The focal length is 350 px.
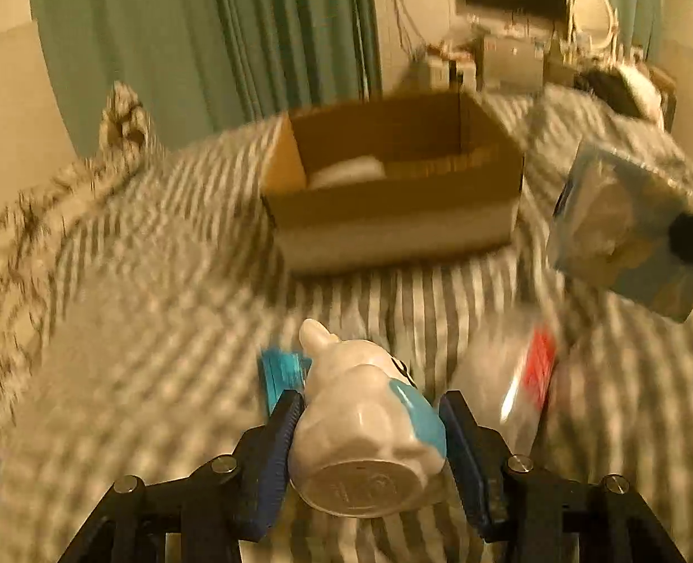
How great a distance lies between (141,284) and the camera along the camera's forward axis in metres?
0.295

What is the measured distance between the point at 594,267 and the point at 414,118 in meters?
0.347

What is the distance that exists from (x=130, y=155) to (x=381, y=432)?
57.2 cm

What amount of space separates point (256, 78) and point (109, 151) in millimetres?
1892

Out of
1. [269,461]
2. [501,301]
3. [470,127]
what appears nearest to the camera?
[269,461]

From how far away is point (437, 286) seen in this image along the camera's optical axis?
11.68 inches

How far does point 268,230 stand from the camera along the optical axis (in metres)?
0.392

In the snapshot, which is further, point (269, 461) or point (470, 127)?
point (470, 127)

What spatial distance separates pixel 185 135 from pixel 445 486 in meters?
1.534

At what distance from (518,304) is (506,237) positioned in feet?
0.231

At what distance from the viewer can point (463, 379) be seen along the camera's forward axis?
0.193 m

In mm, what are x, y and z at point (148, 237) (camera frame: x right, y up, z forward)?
(-254, 61, 388)

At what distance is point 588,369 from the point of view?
169 mm

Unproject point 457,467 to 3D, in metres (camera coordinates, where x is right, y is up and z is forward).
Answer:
(0.030, -0.050, 0.080)

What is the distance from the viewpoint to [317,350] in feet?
0.383

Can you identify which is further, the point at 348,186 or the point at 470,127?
the point at 470,127

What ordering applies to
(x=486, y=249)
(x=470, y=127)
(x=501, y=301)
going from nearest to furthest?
1. (x=501, y=301)
2. (x=486, y=249)
3. (x=470, y=127)

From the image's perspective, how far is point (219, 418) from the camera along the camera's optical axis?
0.166 meters

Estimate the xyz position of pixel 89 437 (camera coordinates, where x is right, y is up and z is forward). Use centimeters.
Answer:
(-13.5, -7.6, 12.7)

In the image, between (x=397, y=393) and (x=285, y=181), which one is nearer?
(x=397, y=393)

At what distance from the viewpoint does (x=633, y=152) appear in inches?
13.83

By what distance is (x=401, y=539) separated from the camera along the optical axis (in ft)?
0.463

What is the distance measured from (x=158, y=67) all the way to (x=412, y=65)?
5.071 feet
